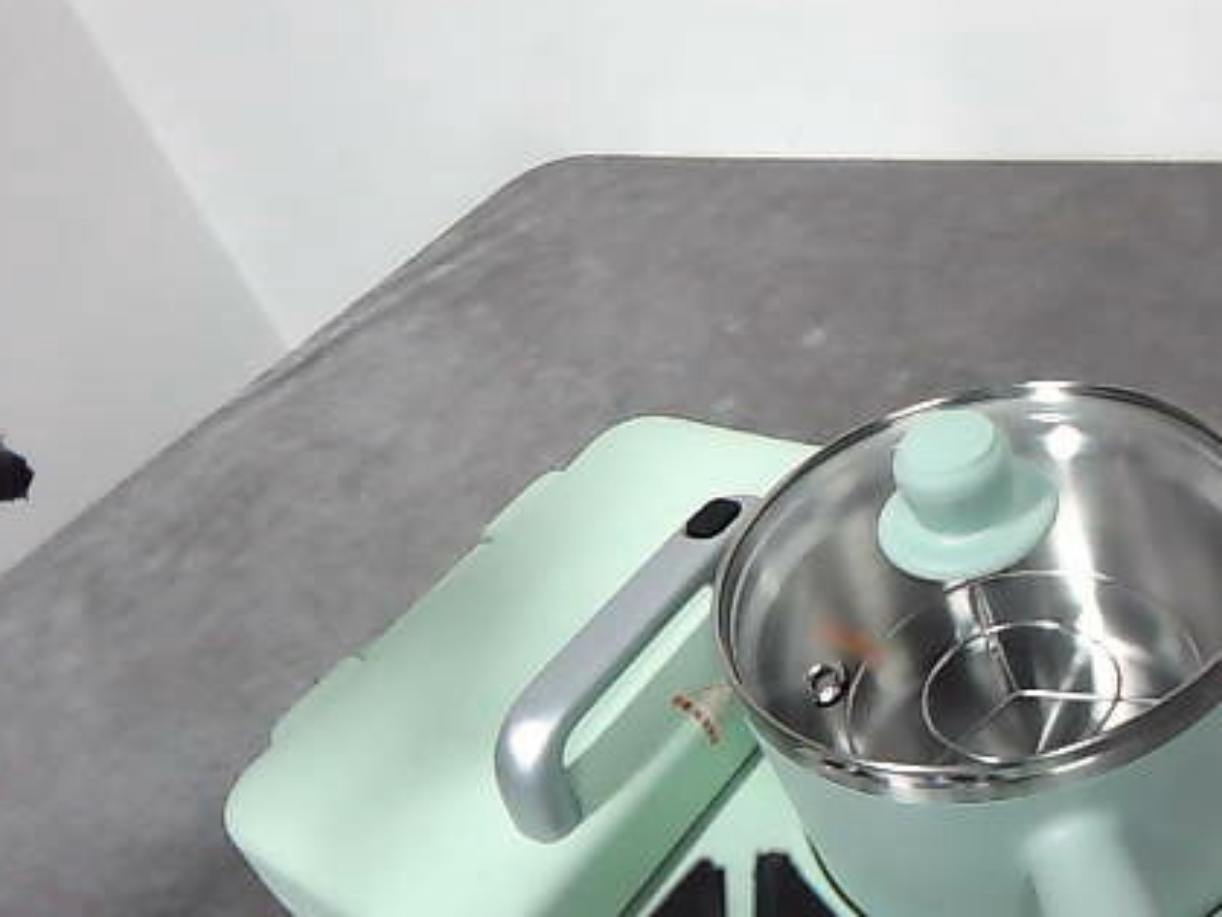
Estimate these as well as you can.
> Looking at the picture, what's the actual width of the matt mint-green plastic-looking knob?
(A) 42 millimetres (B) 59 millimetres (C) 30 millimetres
A
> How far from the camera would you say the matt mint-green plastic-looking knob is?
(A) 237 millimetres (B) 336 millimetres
B
